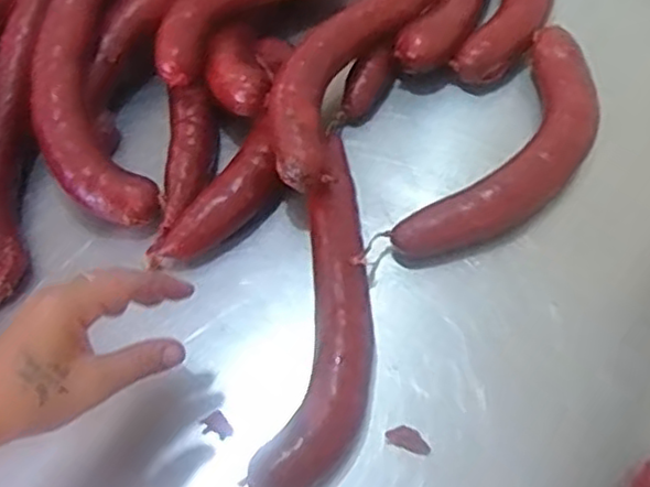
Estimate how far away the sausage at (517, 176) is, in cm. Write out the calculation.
Edges: (570, 33), (405, 258)
Physical size: about 22.5 cm
Size in pixels = sqrt((570 - 405)^2 + (258 - 33)^2) = 279 px
Focal length: about 720 px
Distance from the camera = focal length * physical size / size in pixels = 720 * 22.5 / 279 = 58.1 cm
